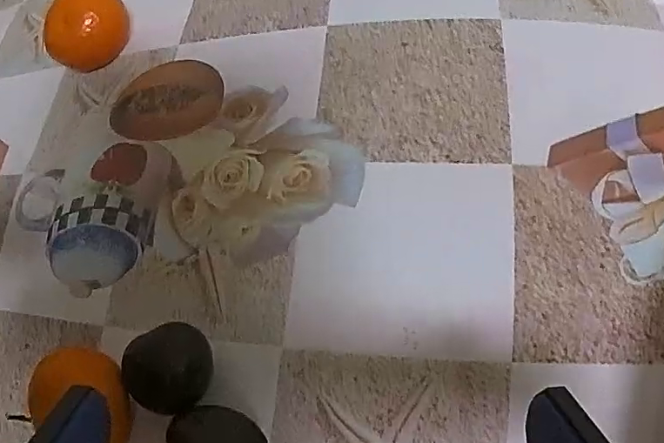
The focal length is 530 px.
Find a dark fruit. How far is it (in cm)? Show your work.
Position in the image: (169, 365)
Opposite edges: (149, 330), (189, 410)
Apparent size = √((189 - 149)² + (410 - 330)²) = 89 px
True size ≈ 2.5 cm
Distance = focal length × true size / apparent size = 530 × 2.5 / 89 = 14.9 cm
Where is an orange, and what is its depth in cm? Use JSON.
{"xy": [87, 20], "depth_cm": 19.9}
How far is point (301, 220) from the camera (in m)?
0.17
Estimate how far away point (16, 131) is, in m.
0.23
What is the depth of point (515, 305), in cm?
14.3
